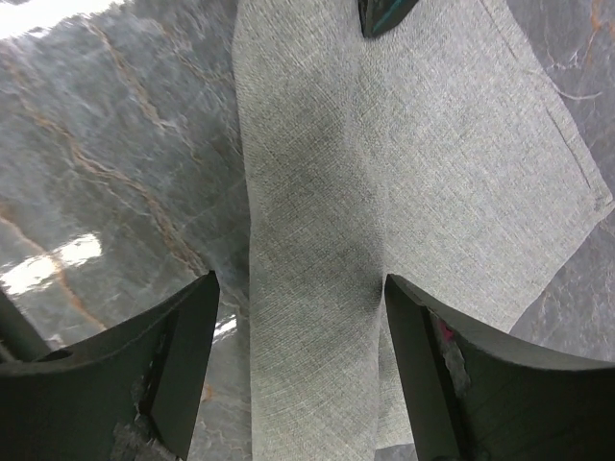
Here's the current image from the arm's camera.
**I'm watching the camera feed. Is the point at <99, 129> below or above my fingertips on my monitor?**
The point at <99, 129> appears above the fingertips in the photo.

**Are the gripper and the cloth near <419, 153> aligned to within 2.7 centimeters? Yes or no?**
no

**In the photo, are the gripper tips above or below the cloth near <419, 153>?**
The gripper tips appear below the cloth near <419, 153> in the photo.

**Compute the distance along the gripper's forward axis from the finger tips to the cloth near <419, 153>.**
2.5 inches from the fingertips.

